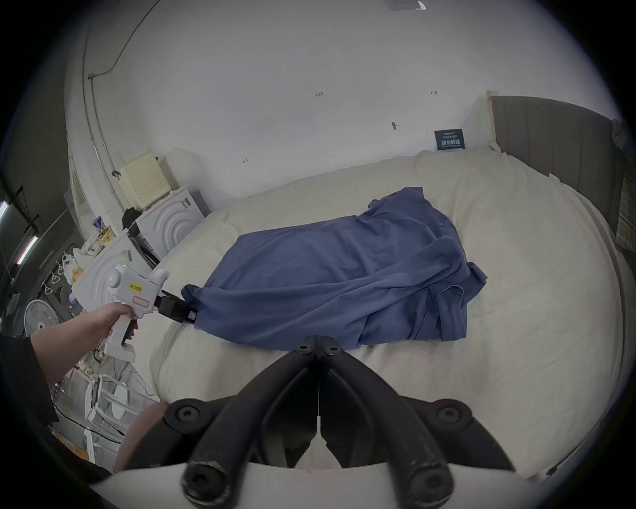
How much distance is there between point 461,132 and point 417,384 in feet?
3.882

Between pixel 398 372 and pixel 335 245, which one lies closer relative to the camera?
pixel 398 372

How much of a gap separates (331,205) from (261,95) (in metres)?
0.923

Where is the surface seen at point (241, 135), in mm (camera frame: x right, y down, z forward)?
(-514, -805, 1038)

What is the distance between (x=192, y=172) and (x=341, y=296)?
1749mm

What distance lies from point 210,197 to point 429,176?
1647 millimetres

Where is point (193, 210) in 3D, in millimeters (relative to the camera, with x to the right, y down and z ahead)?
(-1049, -375, 1336)

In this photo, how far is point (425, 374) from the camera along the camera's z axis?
167mm

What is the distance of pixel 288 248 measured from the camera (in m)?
0.456

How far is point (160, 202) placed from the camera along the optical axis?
1.047 m

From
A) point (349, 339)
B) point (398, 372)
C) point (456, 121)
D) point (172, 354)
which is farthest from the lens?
point (456, 121)

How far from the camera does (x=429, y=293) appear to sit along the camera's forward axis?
22.9 centimetres

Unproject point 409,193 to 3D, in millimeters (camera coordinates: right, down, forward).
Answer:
(217, -145, 397)

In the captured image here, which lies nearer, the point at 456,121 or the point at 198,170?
the point at 456,121

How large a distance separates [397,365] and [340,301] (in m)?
0.116

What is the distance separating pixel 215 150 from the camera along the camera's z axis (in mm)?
1147

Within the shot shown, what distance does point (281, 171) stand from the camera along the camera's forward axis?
3.812 ft

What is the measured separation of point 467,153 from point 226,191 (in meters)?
1.651

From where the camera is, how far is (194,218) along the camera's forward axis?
4.417 ft

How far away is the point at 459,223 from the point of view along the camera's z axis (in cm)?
31.1

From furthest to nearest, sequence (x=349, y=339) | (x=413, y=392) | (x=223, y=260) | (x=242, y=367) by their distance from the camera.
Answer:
(x=223, y=260) > (x=242, y=367) > (x=349, y=339) > (x=413, y=392)

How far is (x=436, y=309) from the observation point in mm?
211

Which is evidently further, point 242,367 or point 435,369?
point 242,367
